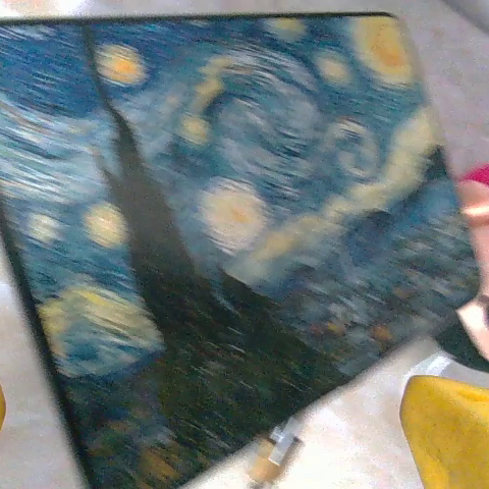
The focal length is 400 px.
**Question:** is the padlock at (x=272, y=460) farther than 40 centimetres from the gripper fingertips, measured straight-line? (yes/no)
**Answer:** no

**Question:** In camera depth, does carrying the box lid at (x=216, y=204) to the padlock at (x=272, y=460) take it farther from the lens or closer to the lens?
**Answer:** farther

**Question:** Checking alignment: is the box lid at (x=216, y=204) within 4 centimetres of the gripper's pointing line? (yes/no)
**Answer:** yes

